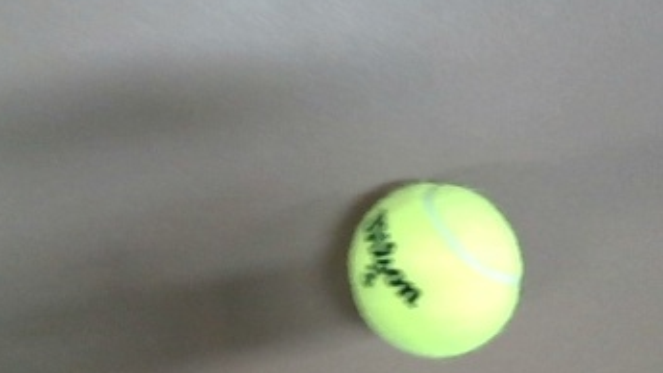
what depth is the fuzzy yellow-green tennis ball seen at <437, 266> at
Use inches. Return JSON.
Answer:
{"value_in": 10.8}
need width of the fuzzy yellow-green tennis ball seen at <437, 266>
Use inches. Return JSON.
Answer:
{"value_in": 2.6}
